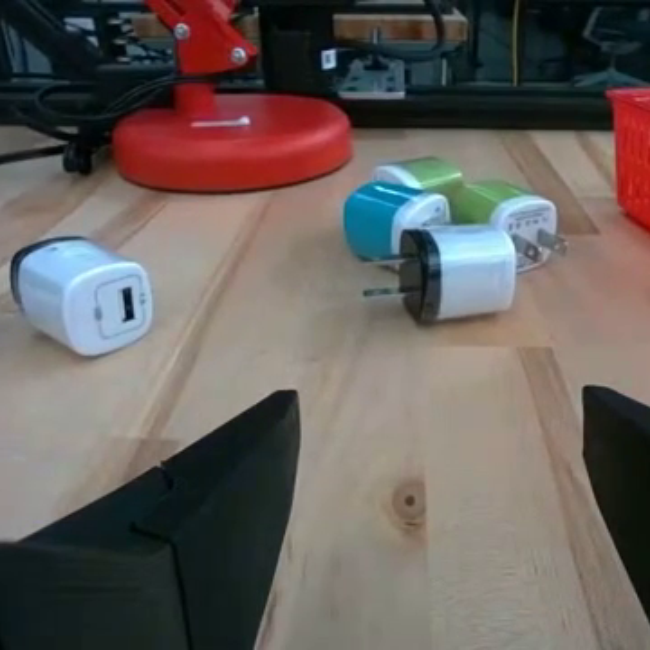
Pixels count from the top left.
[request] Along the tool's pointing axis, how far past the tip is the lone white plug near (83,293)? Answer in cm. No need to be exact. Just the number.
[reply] 7
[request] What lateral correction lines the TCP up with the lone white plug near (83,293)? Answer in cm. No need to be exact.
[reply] left: 11
